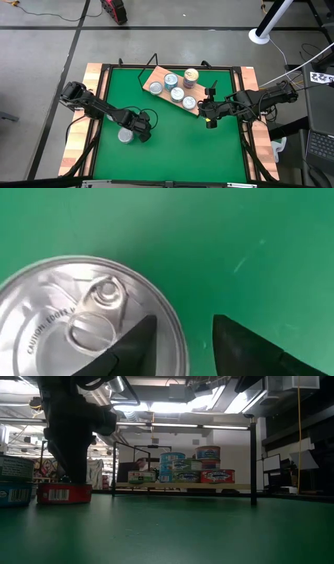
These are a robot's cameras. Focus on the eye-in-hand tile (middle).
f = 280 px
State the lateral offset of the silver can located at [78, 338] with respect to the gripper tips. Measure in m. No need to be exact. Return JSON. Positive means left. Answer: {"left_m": 0.04}
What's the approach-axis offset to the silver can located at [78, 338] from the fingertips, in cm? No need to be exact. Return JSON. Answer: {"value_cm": 1}
